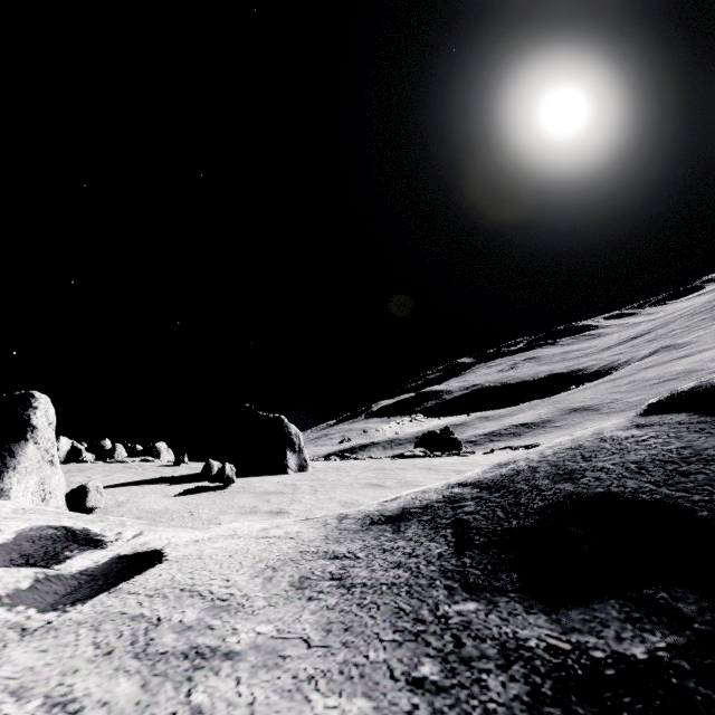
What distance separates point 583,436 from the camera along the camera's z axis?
355 cm

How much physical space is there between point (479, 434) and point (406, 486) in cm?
6167

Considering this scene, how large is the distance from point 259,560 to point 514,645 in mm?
1758

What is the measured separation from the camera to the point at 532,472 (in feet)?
10.1

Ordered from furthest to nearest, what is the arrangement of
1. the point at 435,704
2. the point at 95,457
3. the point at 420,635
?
the point at 95,457, the point at 420,635, the point at 435,704

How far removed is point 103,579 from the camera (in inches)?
103

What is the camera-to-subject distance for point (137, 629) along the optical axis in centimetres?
187

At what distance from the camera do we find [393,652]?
1.73m

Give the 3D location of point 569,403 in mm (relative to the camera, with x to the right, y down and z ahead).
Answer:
(40121, 8786, 67750)

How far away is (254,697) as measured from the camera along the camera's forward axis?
1530 millimetres

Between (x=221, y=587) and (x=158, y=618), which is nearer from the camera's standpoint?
(x=158, y=618)

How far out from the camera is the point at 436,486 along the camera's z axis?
363 cm

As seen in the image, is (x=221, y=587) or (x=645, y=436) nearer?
(x=221, y=587)

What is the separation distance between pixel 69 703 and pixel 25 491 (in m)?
6.23

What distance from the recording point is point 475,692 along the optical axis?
150cm

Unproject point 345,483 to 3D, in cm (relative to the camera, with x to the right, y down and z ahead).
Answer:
(-32, 344, 978)

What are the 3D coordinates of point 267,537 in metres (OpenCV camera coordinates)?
(-0.78, 1.56, 3.08)

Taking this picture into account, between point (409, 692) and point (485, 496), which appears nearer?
point (409, 692)

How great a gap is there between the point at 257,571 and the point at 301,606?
51 cm

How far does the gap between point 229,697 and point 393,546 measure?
141cm

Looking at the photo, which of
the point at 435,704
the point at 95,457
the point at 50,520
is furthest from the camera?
the point at 95,457

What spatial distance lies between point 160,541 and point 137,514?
4.71m

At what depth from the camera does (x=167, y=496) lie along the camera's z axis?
855cm
